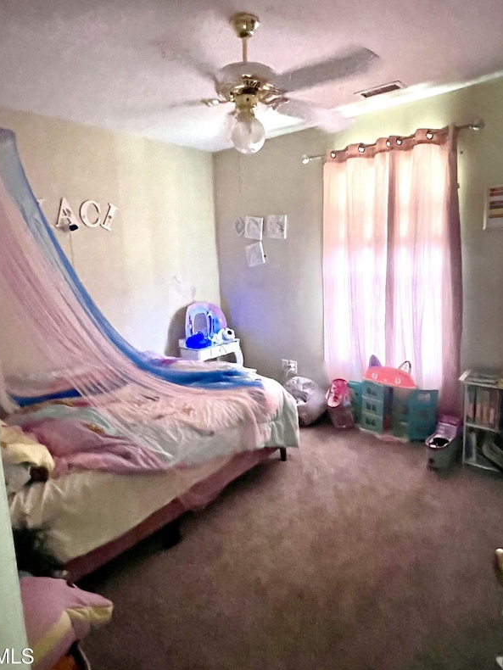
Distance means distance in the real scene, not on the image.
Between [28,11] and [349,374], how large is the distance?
3.21 meters

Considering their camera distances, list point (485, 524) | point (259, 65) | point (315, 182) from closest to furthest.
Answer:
1. point (259, 65)
2. point (485, 524)
3. point (315, 182)

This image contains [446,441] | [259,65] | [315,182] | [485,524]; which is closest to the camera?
[259,65]

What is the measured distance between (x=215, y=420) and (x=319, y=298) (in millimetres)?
1887

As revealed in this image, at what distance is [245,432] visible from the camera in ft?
8.69

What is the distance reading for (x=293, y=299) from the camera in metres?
4.15

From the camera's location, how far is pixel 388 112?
3.36 m

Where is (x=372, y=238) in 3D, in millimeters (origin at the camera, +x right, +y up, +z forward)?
(971, 772, 3481)

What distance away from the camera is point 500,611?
1.83 meters

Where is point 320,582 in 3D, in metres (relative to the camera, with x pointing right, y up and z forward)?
(0.32, -1.14, 2.03)

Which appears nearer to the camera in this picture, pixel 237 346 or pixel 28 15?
pixel 28 15

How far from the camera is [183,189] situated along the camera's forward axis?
424cm

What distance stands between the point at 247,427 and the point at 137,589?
3.32ft

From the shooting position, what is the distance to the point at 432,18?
2029 mm

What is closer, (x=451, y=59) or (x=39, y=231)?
(x=39, y=231)

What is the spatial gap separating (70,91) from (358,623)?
3268mm

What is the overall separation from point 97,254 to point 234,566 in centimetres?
259

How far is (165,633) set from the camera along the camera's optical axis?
5.91ft

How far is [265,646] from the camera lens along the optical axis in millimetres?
1727

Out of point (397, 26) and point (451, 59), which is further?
point (451, 59)

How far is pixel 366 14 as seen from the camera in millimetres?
1989

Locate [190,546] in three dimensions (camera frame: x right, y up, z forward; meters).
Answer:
(-0.32, -1.11, 2.30)

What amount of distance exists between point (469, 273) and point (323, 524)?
2.02 metres
